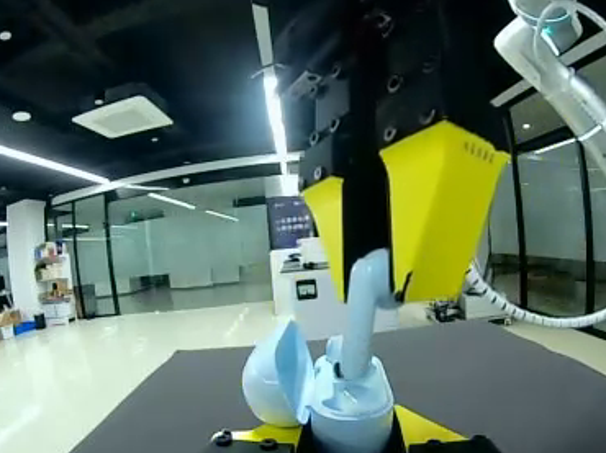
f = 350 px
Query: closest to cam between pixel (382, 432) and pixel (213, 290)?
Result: pixel (382, 432)
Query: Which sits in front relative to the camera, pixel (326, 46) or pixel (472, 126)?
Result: pixel (472, 126)
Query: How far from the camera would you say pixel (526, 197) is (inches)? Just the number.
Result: 118.6
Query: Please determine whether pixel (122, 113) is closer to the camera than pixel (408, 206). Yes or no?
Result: No.
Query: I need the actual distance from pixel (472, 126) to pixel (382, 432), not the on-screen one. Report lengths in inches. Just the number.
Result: 3.1
